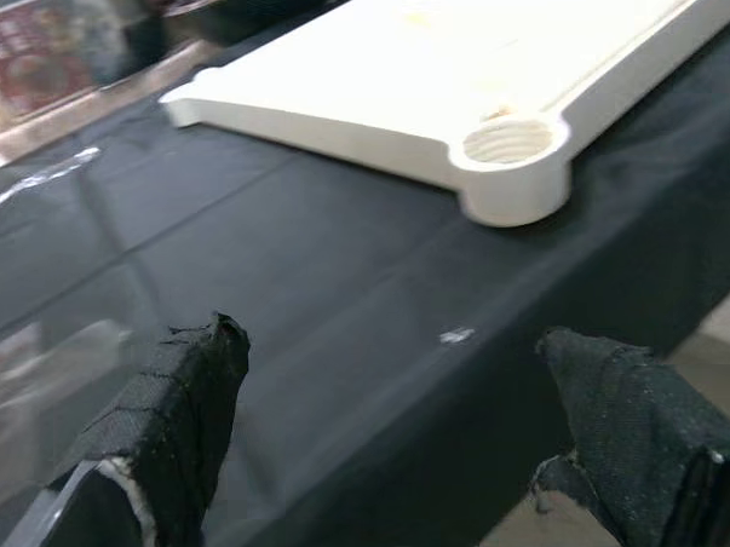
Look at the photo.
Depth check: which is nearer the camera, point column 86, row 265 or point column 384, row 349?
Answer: Point column 384, row 349
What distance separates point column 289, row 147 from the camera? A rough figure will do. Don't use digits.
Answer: Forty-five centimetres
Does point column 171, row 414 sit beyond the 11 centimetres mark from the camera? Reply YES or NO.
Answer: NO
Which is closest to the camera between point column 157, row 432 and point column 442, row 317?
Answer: Point column 157, row 432
